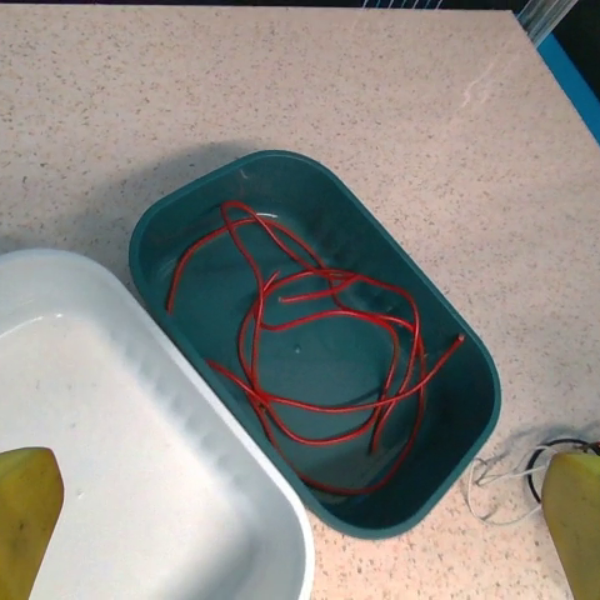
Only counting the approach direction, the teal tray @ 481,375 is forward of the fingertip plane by 20.4 centimeters.
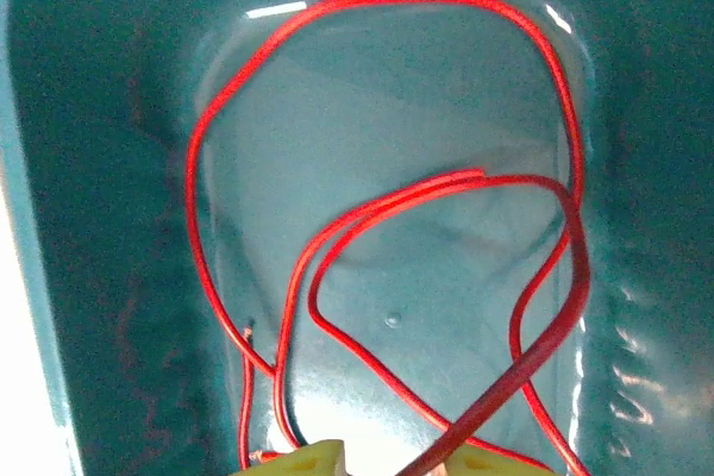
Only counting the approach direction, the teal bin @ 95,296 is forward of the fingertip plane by 4.3 centimeters.
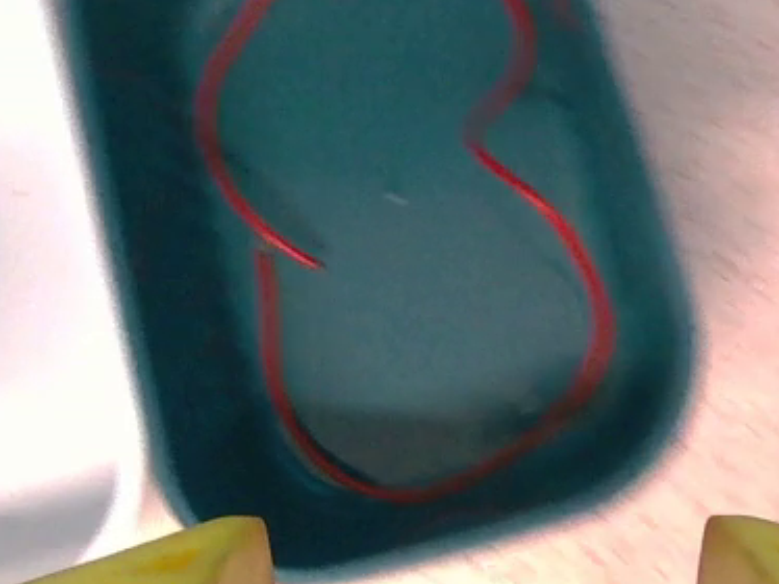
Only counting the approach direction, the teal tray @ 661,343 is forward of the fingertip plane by 13.9 centimeters.
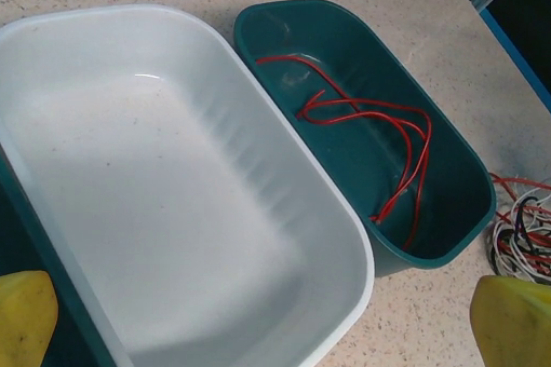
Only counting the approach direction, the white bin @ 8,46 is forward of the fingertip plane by 16.5 centimeters.
